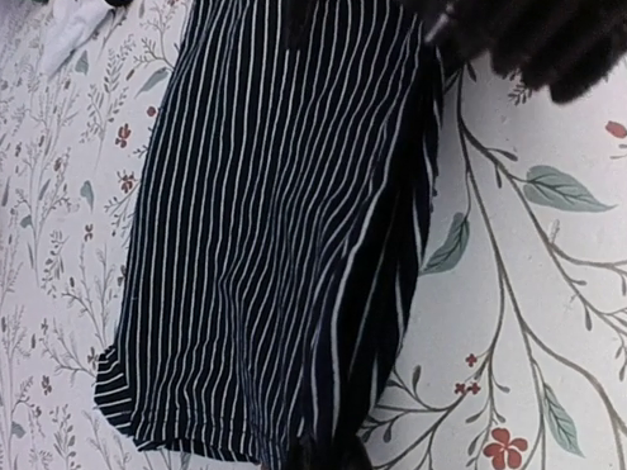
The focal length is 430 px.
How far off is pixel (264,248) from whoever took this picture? About 18.6 centimetres
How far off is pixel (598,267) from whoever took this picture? About 12.4 centimetres
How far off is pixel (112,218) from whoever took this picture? About 25.2 centimetres
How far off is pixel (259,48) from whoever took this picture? About 20.0 centimetres
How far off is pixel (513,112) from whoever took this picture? About 14.5 centimetres
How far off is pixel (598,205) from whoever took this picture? About 12.6 centimetres
